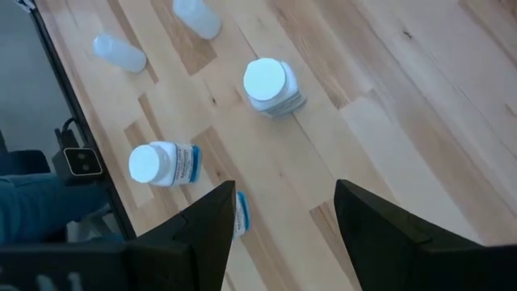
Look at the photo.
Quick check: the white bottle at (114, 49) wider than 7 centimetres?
no
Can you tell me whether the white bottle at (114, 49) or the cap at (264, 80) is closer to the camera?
the cap
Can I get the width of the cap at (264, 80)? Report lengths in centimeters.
approximately 4.0 centimetres
